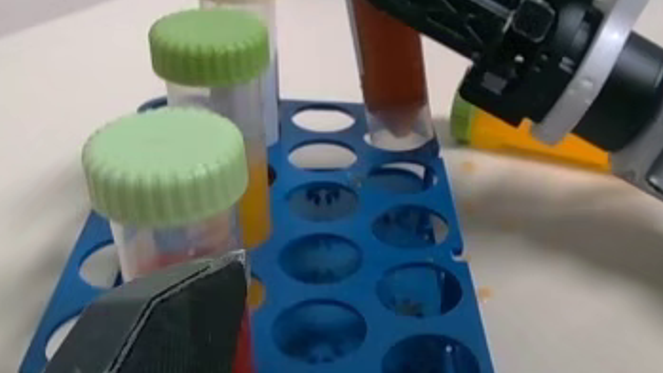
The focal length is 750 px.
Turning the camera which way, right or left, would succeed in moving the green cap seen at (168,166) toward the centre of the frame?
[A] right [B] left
[B] left
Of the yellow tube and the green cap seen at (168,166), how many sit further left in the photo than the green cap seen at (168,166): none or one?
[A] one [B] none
[B] none
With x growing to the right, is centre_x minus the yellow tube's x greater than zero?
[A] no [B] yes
[A] no
